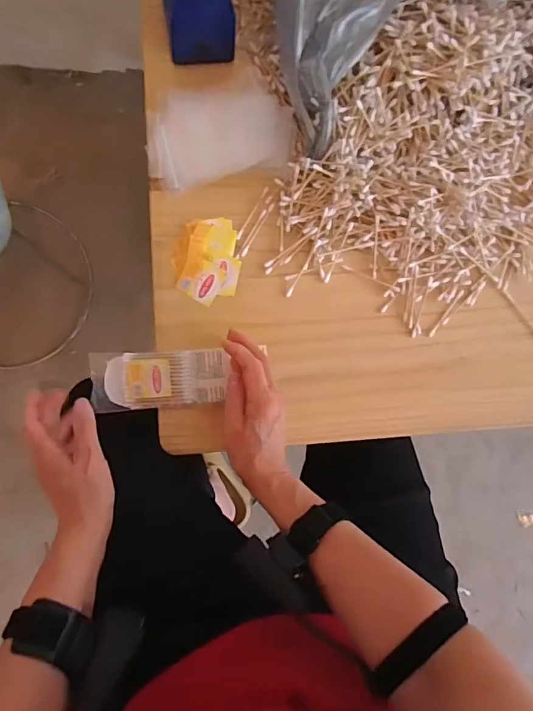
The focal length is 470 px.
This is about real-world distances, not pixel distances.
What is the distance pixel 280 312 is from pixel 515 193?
0.31 m

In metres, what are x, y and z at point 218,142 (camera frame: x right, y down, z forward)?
(-0.052, -0.232, 0.509)

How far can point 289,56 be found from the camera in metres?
0.47

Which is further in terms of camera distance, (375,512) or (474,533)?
(474,533)

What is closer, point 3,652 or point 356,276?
point 3,652

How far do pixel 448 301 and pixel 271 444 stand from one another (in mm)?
274

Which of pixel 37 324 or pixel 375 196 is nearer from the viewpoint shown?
pixel 375 196

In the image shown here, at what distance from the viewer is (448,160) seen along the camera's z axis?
1.738 feet

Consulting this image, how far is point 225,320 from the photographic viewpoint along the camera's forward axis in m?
0.52

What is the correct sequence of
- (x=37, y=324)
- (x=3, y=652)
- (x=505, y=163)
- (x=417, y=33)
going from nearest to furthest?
1. (x=3, y=652)
2. (x=417, y=33)
3. (x=505, y=163)
4. (x=37, y=324)

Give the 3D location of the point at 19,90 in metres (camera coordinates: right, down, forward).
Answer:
(-0.495, -0.532, 0.939)

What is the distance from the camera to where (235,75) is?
519 mm

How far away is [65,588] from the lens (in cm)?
36.3

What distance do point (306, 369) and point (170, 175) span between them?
0.26m

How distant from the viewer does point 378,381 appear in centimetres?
53.6

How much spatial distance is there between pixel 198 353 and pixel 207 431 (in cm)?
8.4

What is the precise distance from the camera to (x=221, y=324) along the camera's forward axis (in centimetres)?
51.5

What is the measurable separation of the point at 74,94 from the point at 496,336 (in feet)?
3.08

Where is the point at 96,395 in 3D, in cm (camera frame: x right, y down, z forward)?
(-17.6, 4.2, 48.6)

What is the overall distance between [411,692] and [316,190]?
17.83 inches

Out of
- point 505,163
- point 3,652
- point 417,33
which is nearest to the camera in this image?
point 3,652

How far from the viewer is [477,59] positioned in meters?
0.49

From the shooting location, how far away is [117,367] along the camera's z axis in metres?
0.49
